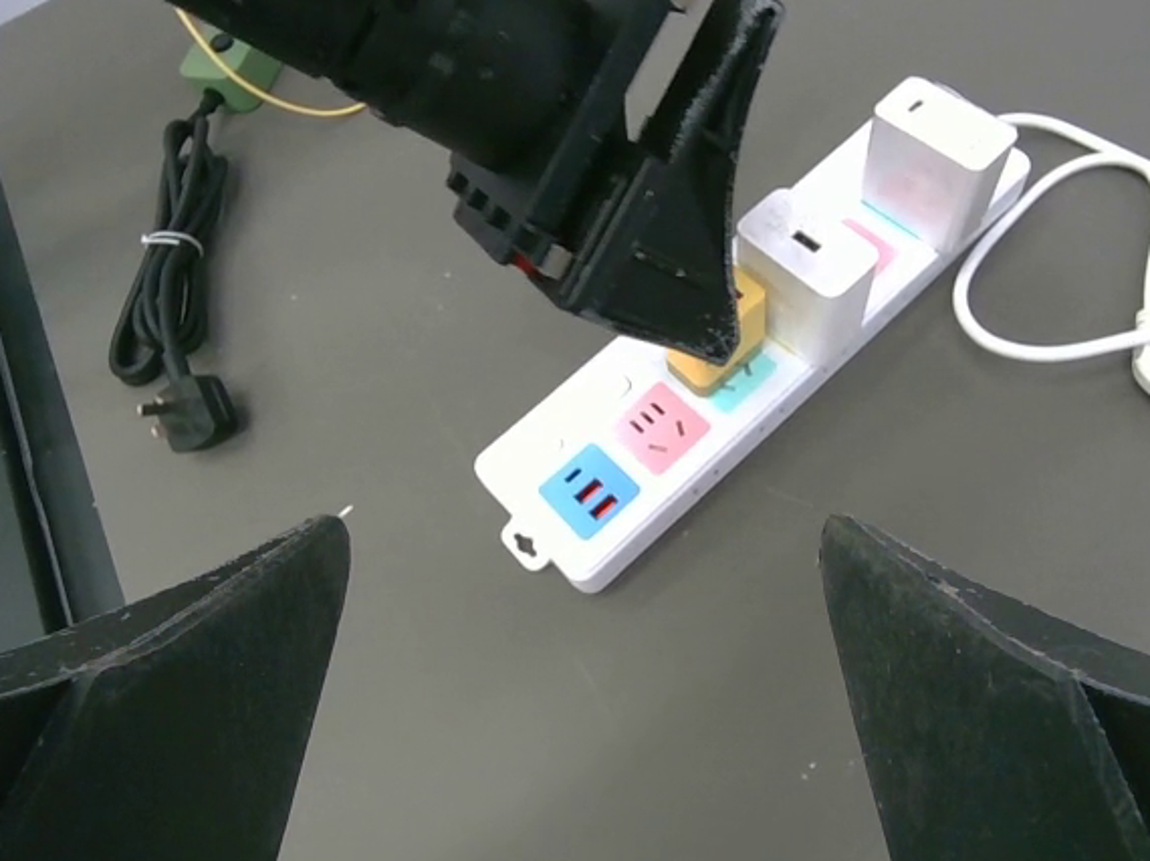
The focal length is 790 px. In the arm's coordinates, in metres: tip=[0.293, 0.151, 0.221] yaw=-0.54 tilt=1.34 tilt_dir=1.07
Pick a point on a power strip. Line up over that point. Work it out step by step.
Power strip: pixel (618, 452)
Going straight down, the gripper lands at: (655, 693)
Error right in the picture ≈ -0.012 m
Error up in the picture ≈ 0.099 m
Picture right, in the arm's axes = (cos(yaw), sin(yaw)) = (cos(-0.54), sin(-0.54)) = (0.858, -0.514)
Picture up, in the arm's axes = (-sin(yaw), cos(yaw)) = (0.514, 0.858)
Move = error right · picture right + error up · picture up = -0.012 · (0.858, -0.514) + 0.099 · (0.514, 0.858) = (0.041, 0.091) m
New position = tip + move = (0.293, 0.151) + (0.041, 0.091) = (0.334, 0.242) m
Length of the move = √(0.041² + 0.091²) = 0.100 m
Lined up already (within 0.02 m)? 0.100 ≥ 0.02, so no
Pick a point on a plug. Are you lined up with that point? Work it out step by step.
Plug: pixel (192, 412)
Going straight down, the gripper lands at: (655, 693)
Error right in the picture ≈ -0.231 m
Error up in the picture ≈ 0.137 m
Picture right, in the arm's axes = (cos(yaw), sin(yaw)) = (cos(-0.54), sin(-0.54)) = (0.858, -0.514)
Picture up, in the arm's axes = (-sin(yaw), cos(yaw)) = (0.514, 0.858)
Move = error right · picture right + error up · picture up = -0.231 · (0.858, -0.514) + 0.137 · (0.514, 0.858) = (-0.128, 0.236) m
New position = tip + move = (0.293, 0.151) + (-0.128, 0.236) = (0.165, 0.387) m
Length of the move = √((-0.128)² + 0.236²) = 0.268 m
Lined up (within 0.02 m)? 0.268 ≥ 0.02, so no
